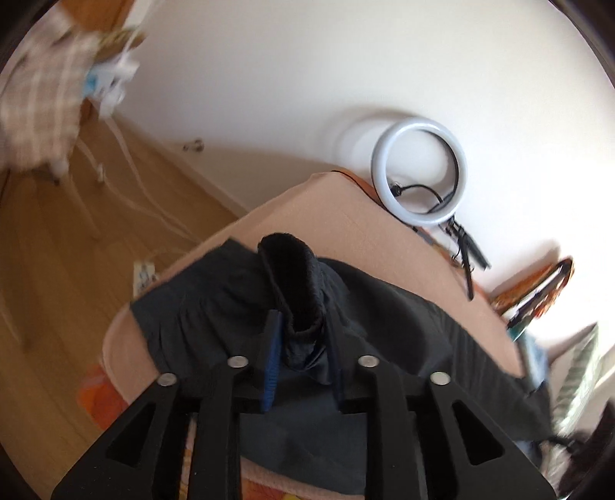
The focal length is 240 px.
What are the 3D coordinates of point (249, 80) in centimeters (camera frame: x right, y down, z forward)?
(-15.1, -47.9, 50.2)

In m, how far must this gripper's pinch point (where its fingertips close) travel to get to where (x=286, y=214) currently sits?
0.170

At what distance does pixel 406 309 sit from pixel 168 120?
93.2 cm

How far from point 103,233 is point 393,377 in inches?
26.32

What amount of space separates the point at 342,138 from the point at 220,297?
501mm

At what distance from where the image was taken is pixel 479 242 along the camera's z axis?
1.648ft

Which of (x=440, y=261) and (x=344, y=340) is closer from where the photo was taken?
(x=344, y=340)

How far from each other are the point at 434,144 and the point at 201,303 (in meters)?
0.550

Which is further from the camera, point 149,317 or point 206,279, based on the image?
point 206,279

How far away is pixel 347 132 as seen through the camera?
496 millimetres

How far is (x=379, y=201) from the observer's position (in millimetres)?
462

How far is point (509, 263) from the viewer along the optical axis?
48.2 centimetres

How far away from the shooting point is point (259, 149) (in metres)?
0.600

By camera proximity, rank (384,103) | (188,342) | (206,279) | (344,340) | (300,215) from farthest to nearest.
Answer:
(384,103) > (300,215) > (206,279) > (188,342) > (344,340)

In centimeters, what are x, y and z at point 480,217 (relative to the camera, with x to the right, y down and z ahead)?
(44.3, -9.9, 47.5)

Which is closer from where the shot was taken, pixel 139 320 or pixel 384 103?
pixel 139 320

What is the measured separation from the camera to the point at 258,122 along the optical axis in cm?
56.0

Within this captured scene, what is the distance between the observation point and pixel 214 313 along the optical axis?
124 mm

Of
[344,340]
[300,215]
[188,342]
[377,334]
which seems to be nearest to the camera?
[344,340]

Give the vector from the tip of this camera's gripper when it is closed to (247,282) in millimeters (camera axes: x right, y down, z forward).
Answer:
(-35, -19, 12)

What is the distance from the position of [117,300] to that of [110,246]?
5.93 inches

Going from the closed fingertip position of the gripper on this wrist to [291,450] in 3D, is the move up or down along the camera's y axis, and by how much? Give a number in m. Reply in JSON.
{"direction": "down", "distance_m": 0.071}

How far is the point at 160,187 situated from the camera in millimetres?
628

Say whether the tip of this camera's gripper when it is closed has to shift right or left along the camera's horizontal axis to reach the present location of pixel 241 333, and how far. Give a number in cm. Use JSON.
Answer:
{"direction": "left", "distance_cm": 3.5}

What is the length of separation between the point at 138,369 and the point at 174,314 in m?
0.042

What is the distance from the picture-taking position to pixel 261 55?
0.453 m

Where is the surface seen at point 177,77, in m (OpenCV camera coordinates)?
(-0.448, -0.625, 0.559)
